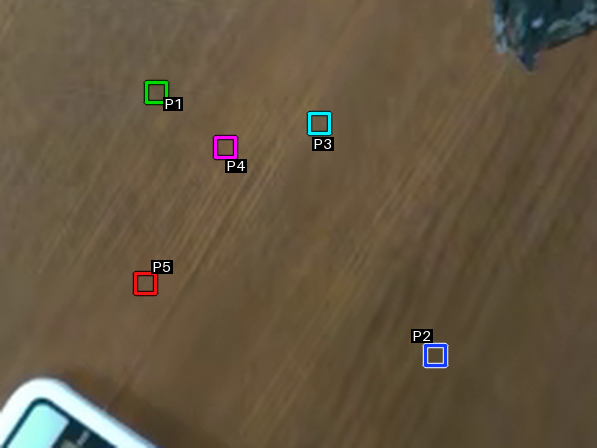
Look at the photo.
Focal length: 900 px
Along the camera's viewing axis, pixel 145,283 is 0.314 meters out.
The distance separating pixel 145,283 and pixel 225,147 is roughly 0.055 meters.
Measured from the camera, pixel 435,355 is 0.334 meters away.
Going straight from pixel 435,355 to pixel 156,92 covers 0.134 meters.
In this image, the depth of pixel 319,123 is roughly 0.327 meters.
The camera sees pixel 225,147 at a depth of 0.320 meters.
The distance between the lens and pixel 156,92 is 0.316 meters.
